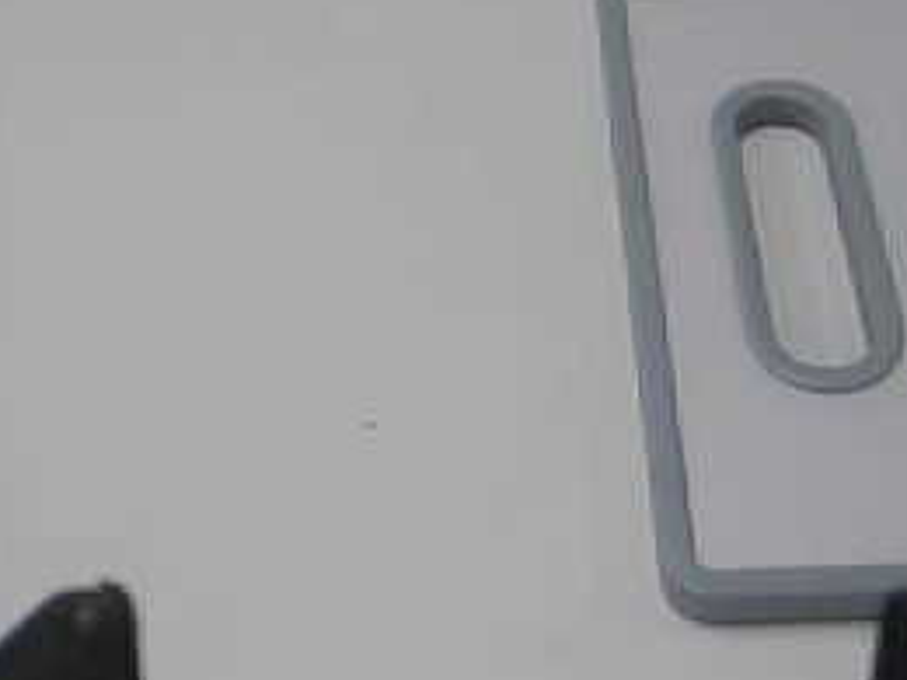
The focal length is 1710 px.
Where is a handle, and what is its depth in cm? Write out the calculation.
Location: (797, 106)
Endpoints: (733, 251), (877, 225)
Apparent span = √((877 − 733)² + (251 − 225)²) = 146 px
True span ≈ 4.0 cm
Distance from the camera = focal length × true span ÷ apparent span = 1710 × 4.0 ÷ 146 = 46.8 cm
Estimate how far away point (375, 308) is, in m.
0.455
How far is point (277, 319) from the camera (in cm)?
45.3
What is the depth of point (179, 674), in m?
0.384
